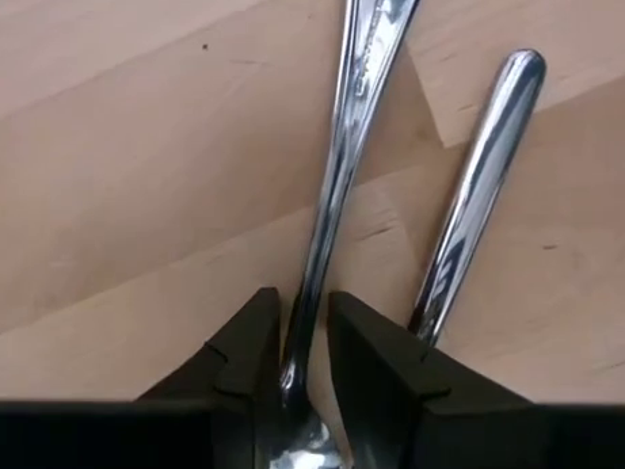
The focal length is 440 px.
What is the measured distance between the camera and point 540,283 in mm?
118

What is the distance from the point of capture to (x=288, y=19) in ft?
0.33

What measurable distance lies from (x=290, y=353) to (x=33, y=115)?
8.4 cm

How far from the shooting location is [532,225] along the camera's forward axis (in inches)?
4.54

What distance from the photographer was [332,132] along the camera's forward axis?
0.10m

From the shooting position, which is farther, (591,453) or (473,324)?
(473,324)

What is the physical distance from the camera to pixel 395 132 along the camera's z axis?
0.11 meters

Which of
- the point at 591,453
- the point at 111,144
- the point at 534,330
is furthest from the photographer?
the point at 534,330

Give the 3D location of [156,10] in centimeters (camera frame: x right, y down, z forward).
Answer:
(-3.6, -5.2, 9.7)

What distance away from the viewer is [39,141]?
0.322 feet

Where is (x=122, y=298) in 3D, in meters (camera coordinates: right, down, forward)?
(-0.048, 0.016, 0.107)

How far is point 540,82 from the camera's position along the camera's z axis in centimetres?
10.4

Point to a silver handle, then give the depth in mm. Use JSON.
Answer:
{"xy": [342, 167], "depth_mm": 102}

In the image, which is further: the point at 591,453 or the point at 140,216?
the point at 140,216

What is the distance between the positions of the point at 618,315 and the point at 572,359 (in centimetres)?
1.6

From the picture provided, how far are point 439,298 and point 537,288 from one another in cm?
2.9

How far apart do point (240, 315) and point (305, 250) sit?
32mm

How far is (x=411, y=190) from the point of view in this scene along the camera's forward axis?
111 mm
